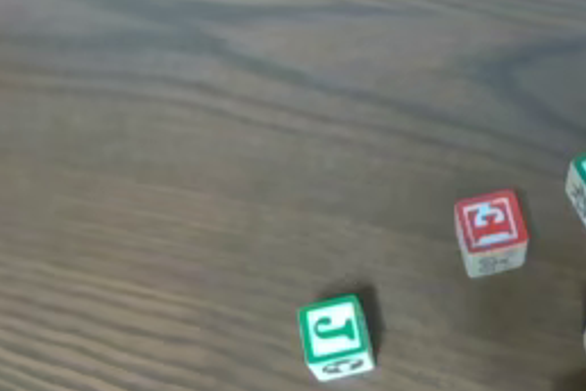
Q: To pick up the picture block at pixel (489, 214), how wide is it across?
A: approximately 0.033 m
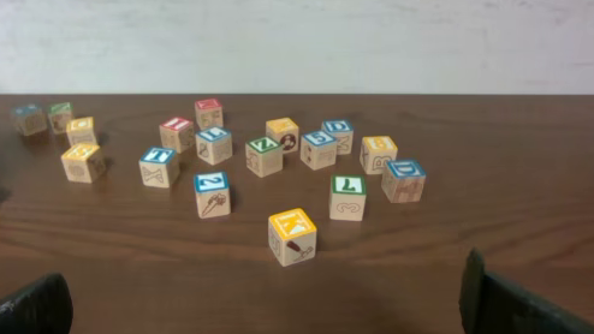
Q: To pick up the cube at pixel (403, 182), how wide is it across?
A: approximately 0.039 m
